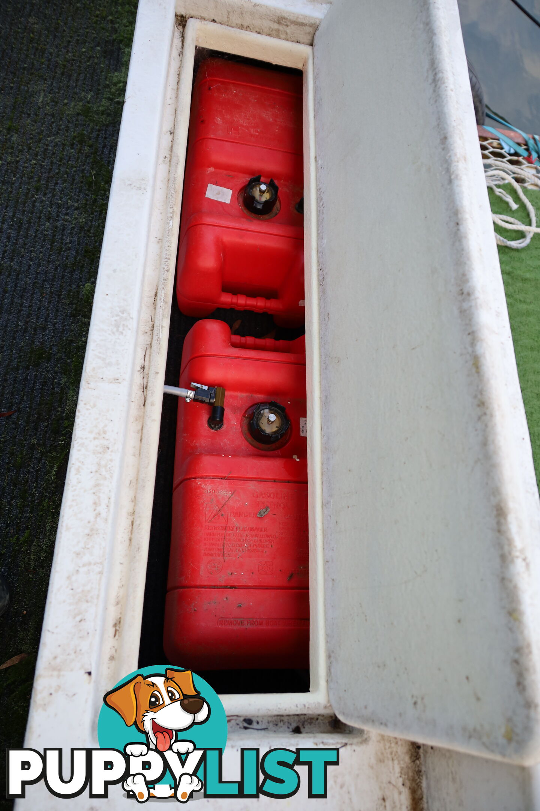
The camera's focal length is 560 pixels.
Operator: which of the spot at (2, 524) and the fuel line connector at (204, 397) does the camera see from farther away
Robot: The spot at (2, 524)
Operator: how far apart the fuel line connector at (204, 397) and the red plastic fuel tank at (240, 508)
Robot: 165 millimetres
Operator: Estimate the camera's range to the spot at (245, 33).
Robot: 933 millimetres
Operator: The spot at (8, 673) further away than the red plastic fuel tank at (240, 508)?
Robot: Yes
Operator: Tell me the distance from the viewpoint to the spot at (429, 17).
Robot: 632 millimetres
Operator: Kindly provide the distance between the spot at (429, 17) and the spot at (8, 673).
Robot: 1099 millimetres
